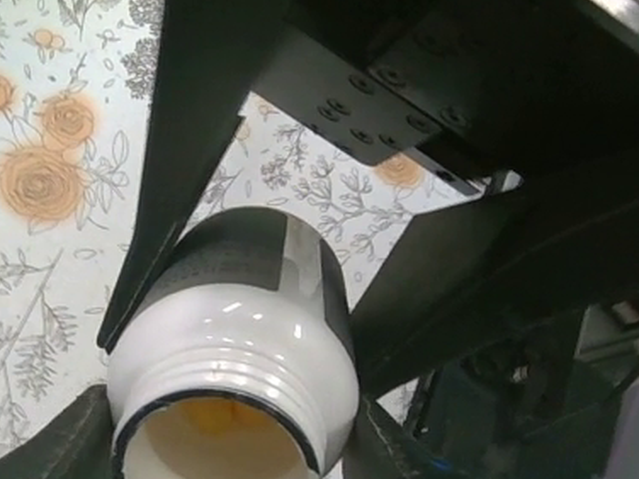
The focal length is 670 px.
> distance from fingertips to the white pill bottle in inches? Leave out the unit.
1.6
